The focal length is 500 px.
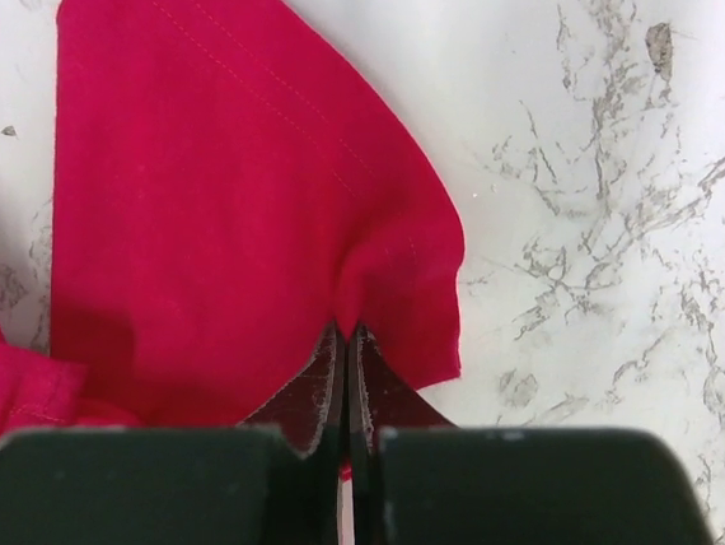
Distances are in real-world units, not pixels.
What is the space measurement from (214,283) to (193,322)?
1.4cm

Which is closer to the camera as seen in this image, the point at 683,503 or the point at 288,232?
the point at 683,503

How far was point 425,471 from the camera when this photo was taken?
0.032m

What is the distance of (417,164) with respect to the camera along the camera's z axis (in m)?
0.141

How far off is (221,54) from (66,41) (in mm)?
43

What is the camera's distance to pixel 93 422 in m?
0.130

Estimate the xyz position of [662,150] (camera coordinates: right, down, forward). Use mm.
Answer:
(86, -35, 143)

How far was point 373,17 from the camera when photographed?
0.134 m

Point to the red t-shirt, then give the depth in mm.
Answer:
(244, 214), 144 mm

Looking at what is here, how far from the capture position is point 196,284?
14.7 centimetres

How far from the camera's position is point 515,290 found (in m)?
0.152

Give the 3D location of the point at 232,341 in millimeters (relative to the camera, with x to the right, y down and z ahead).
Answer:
(-40, 21, 151)

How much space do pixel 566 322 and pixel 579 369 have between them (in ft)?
0.054

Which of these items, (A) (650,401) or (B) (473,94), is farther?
(A) (650,401)

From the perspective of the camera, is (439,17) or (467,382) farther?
(467,382)

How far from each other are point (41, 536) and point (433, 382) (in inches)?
5.23

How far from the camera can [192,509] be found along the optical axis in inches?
1.21

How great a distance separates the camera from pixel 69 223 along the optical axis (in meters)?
0.143
